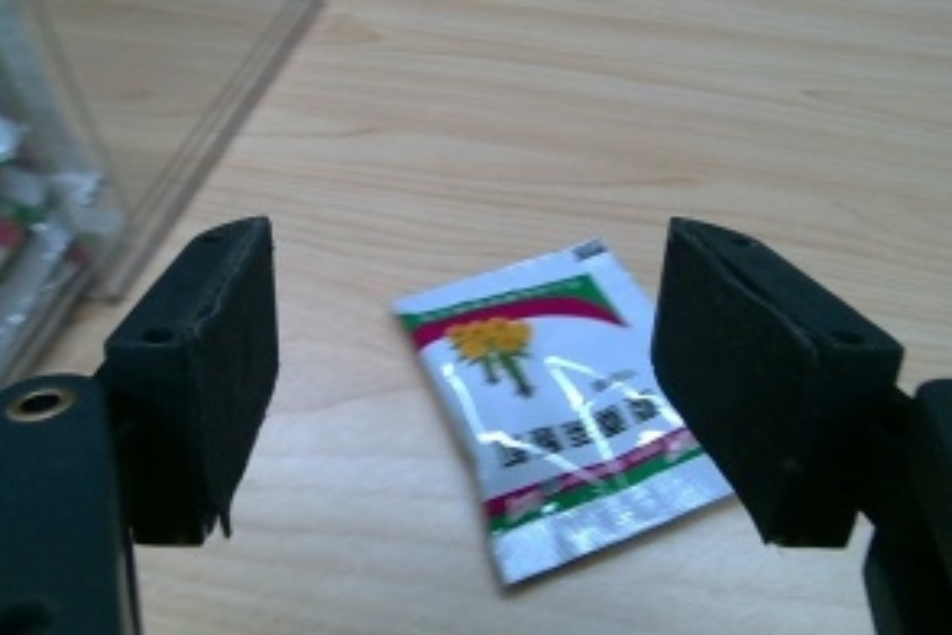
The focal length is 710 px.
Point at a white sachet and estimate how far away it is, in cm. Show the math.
Position in the image: (558, 400)
Opposite edges: (511, 267), (617, 542)
Apparent size = sqrt((617 - 511)^2 + (542 - 267)^2) = 295 px
Real size ≈ 8.0 cm
Depth = focal length * real size / apparent size = 710 * 8.0 / 295 = 19.3 cm
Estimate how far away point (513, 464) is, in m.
0.163
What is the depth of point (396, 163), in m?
0.250
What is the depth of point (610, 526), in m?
0.157
